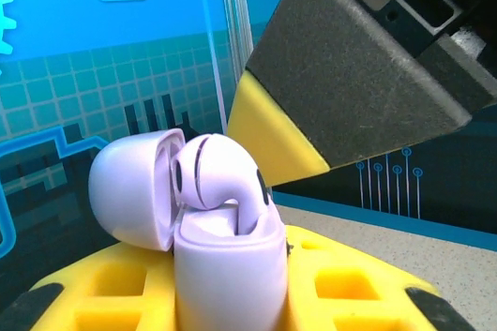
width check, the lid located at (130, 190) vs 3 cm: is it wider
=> no
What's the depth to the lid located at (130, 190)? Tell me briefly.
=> Depth: 6.1 cm.
